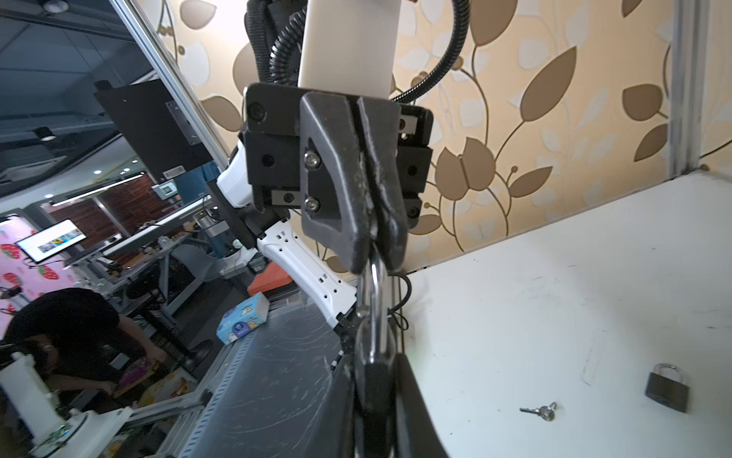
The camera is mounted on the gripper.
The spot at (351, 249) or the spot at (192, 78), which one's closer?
The spot at (351, 249)
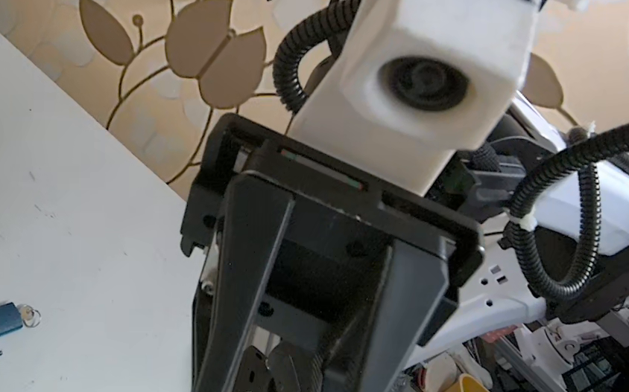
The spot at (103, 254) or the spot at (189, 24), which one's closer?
The spot at (103, 254)
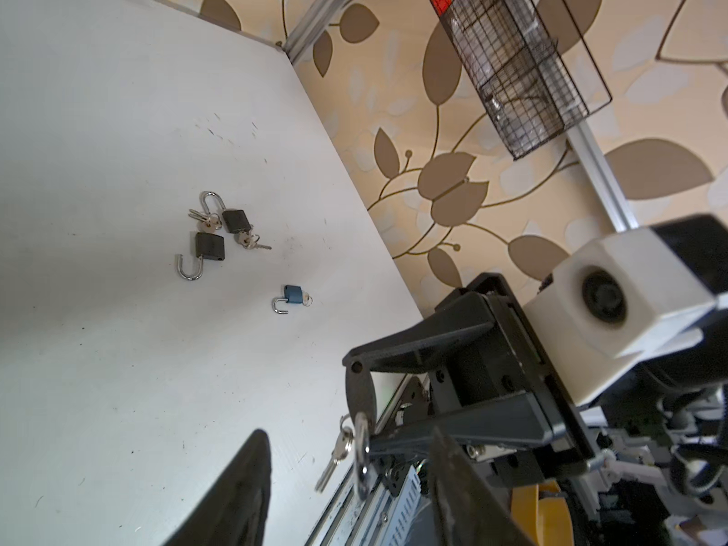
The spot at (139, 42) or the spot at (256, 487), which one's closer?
The spot at (256, 487)
